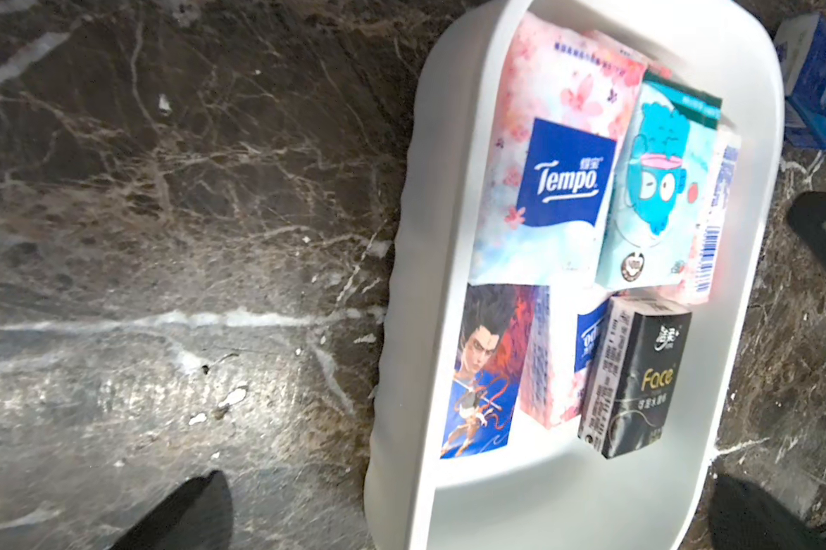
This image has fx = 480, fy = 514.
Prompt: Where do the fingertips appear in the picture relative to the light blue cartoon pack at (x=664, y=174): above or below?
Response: The fingertips appear below the light blue cartoon pack at (x=664, y=174) in the picture.

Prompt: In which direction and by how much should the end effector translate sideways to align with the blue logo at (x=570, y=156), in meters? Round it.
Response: Maybe 0.03 meters right.

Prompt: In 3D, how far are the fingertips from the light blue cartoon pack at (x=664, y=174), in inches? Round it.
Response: About 5 inches.

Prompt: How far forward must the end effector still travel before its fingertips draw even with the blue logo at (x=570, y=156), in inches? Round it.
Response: Approx. 3 inches.

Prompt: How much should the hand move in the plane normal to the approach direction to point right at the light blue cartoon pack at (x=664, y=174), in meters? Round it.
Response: Move 0.07 meters right and 0.03 meters up.

